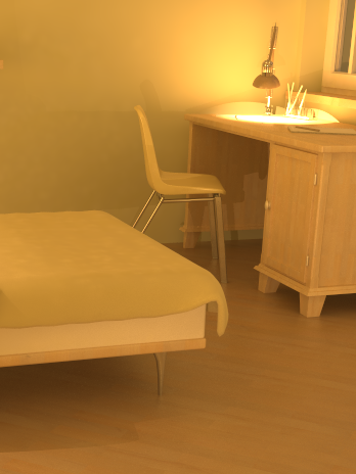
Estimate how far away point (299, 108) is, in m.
4.746
